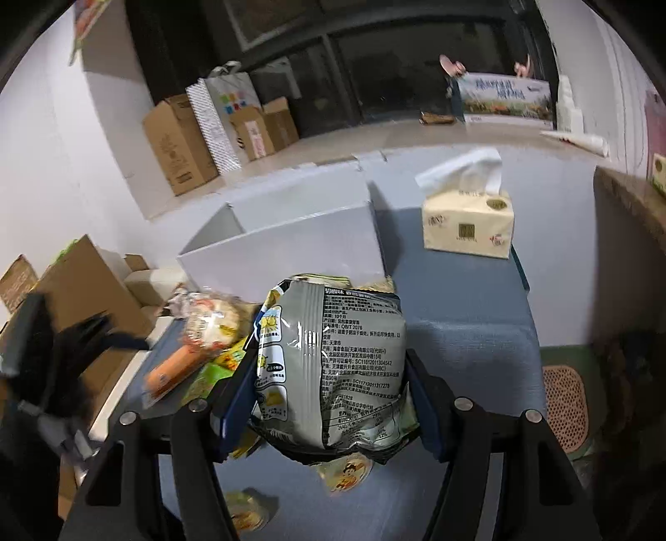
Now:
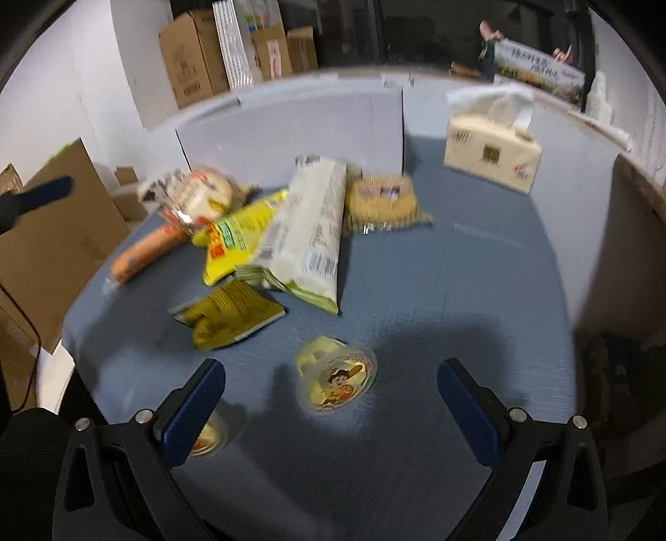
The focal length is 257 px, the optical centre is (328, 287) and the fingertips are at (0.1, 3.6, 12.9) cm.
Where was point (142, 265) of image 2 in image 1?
[174, 383]
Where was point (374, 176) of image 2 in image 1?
[360, 287]
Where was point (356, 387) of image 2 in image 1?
[358, 477]
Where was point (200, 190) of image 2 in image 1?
[210, 318]
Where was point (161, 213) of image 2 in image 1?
[182, 339]
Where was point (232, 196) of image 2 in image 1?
[240, 319]
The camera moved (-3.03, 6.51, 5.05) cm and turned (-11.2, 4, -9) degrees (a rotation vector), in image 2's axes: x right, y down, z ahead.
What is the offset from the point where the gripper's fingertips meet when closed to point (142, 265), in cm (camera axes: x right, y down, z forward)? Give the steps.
Same point in image 1: (174, 383)
Lens distortion: too large to triangulate
Depth by eye ≈ 24.3 cm
Right of the camera ≈ -22.0 cm
Down from the camera ≈ -2.6 cm
Offset = (right, down, depth) - fingertips = (-22.0, -2.6, 24.3) - (0.1, 3.6, 12.9) = (-22.1, -6.2, 11.4) cm
Would closing now pinch that exact spot? no
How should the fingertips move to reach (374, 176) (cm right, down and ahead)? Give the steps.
Same point in image 1: (360, 287)
Lens distortion: too large to triangulate
Depth by eye ≈ 28.4 cm
Right of the camera ≈ 5.5 cm
Down from the camera ≈ -13.4 cm
Offset = (right, down, depth) - fingertips = (5.5, -13.4, 28.4) - (0.1, 3.6, 12.9) = (5.4, -17.0, 15.5) cm
Would closing now pinch that exact spot? no
